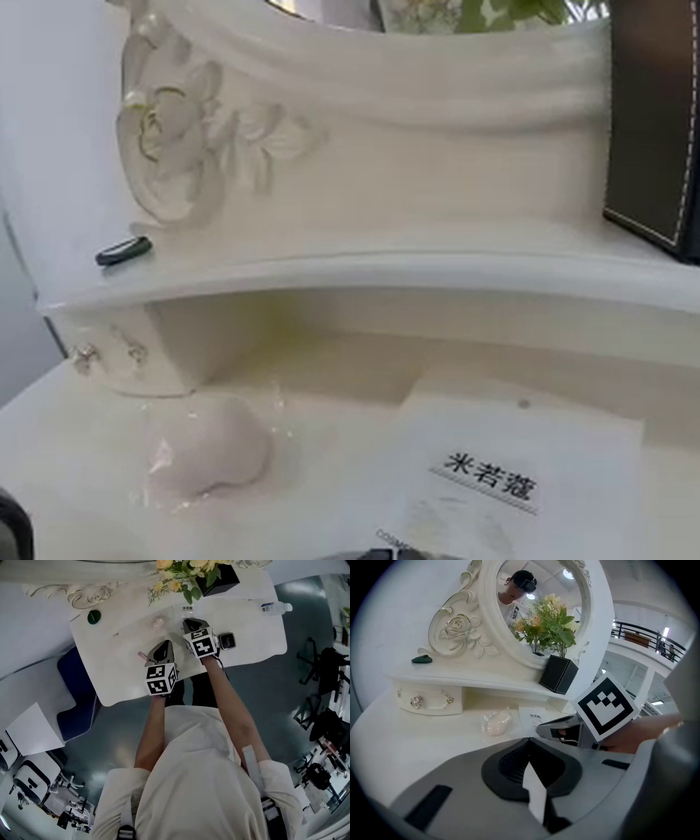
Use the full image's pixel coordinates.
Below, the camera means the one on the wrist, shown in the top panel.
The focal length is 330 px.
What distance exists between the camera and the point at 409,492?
0.377 feet

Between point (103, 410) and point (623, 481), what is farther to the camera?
point (103, 410)

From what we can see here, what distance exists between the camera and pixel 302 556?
9.5 cm

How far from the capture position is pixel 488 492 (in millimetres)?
106

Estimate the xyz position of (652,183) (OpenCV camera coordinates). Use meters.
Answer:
(0.098, -0.041, 0.090)

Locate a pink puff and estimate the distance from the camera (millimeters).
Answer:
(211, 452), 127 millimeters

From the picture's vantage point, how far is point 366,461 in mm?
136

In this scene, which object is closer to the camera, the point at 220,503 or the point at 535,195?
the point at 220,503

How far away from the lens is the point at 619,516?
0.256ft

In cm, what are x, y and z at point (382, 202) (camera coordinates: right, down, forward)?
(2.0, -5.1, 22.4)

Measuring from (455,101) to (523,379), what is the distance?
161mm

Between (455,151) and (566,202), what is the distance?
0.069 m

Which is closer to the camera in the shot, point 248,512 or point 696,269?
point 696,269

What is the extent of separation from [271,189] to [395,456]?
0.212 metres

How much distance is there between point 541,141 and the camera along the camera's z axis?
0.168 metres

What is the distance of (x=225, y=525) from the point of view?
0.115 m

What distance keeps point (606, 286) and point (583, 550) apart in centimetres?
9.1

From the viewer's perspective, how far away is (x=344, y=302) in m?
0.263

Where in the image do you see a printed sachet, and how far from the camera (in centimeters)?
(523,470), 11.2 centimeters
